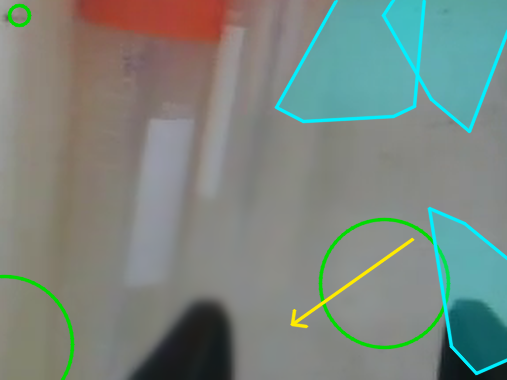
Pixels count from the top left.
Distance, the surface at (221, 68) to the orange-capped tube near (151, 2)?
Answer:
3.1cm
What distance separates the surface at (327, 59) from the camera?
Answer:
23.6cm
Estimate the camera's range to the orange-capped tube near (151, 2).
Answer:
21.5cm
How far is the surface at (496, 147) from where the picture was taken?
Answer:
23.8cm
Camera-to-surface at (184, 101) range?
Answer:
24.0cm
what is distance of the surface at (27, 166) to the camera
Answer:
20.8cm
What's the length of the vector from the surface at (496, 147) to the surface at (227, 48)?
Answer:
8.0cm
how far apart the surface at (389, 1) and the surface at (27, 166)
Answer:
10.3cm
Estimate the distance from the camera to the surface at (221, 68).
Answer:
23.8cm
